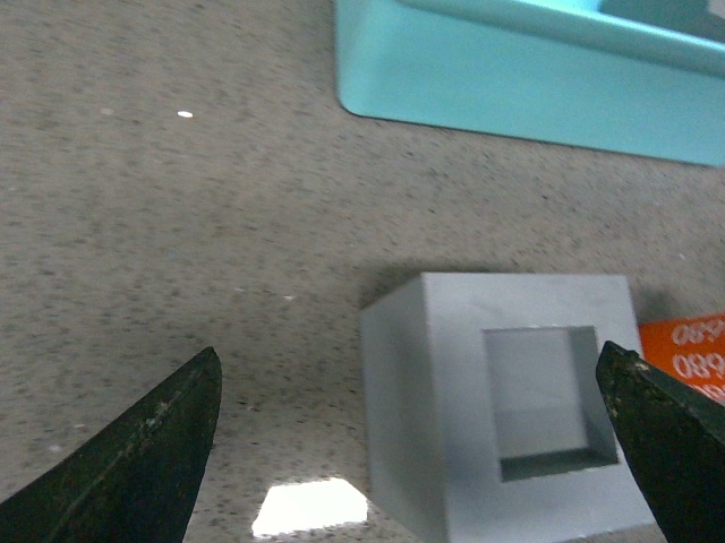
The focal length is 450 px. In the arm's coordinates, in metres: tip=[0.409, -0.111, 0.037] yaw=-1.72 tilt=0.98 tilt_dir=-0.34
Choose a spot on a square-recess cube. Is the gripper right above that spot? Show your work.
Square-recess cube: pixel (494, 447)
Going straight down, the gripper lands at: (312, 420)
Error right in the picture ≈ 0.046 m
Error up in the picture ≈ -0.014 m
Picture right, in the arm's axes = (cos(yaw), sin(yaw)) = (cos(-1.72), sin(-1.72)) = (-0.149, -0.989)
Picture up, in the arm's axes = (-sin(yaw), cos(yaw)) = (0.989, -0.149)
Move = error right * picture right + error up * picture up = 0.046 * (-0.149, -0.989) + (-0.014) * (0.989, -0.149) = (-0.021, -0.043) m
Goal = tip + move = (0.409, -0.111) + (-0.021, -0.043) = (0.388, -0.154) m
Distance to move = sqrt((-0.021)^2 + (-0.043)^2) = 0.048 m
Lined up (within 0.02 m)? 0.048 >= 0.02, so no
